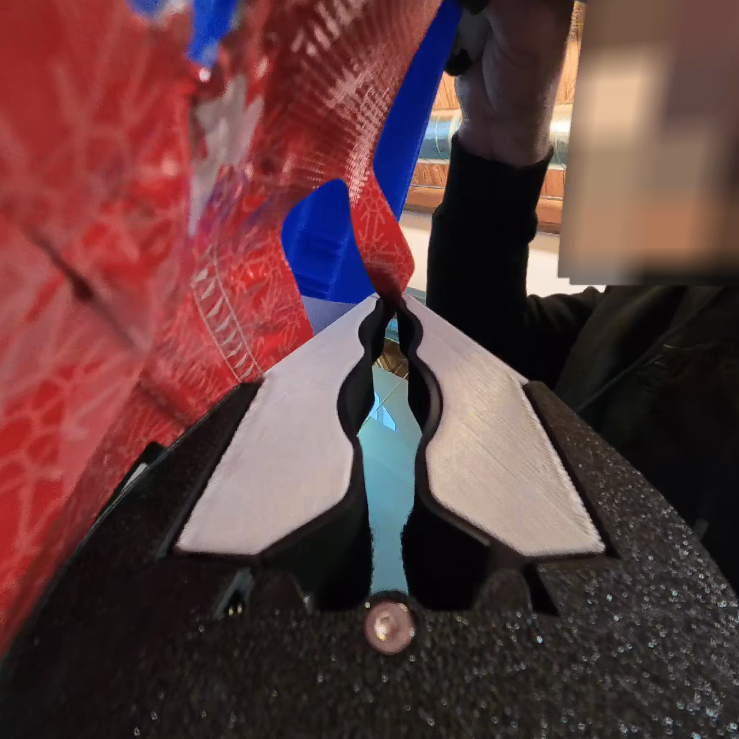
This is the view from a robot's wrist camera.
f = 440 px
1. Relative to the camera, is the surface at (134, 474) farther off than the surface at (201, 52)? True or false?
True.
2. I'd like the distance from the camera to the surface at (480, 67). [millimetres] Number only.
272
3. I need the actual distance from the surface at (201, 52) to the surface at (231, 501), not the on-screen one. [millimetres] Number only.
68
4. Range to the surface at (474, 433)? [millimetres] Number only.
82
